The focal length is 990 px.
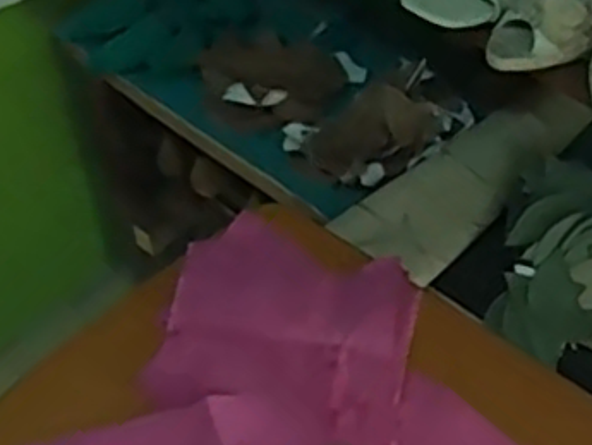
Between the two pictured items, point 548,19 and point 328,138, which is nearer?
point 548,19

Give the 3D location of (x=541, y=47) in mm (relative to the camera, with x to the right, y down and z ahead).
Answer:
(231, -166, 917)

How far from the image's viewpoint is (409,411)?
86.4cm

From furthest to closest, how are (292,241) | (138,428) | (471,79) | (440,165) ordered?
(471,79), (440,165), (292,241), (138,428)

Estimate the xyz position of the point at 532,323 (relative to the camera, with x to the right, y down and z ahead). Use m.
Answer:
(0.246, 0.106, 1.009)

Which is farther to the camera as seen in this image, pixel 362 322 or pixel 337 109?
pixel 337 109

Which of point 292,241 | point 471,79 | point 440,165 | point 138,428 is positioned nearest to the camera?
point 138,428

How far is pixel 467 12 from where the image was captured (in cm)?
96.9

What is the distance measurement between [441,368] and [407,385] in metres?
0.043

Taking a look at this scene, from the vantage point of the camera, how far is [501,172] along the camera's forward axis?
1.097 m

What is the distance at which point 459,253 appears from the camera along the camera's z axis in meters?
1.078

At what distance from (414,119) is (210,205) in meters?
0.418

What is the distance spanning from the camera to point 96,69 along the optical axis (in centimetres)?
131.0

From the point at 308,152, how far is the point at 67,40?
1.242ft

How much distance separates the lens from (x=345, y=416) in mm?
856

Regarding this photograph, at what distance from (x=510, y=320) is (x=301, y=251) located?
0.239 metres

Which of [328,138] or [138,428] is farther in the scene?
[328,138]

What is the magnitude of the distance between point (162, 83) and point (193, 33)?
0.272ft

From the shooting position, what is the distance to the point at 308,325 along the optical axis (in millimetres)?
911

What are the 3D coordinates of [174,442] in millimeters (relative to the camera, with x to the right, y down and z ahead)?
(-101, 184, 851)

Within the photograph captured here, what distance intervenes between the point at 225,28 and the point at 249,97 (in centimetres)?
14.9

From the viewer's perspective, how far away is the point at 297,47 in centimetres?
131.7

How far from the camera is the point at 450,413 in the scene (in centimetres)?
87.0
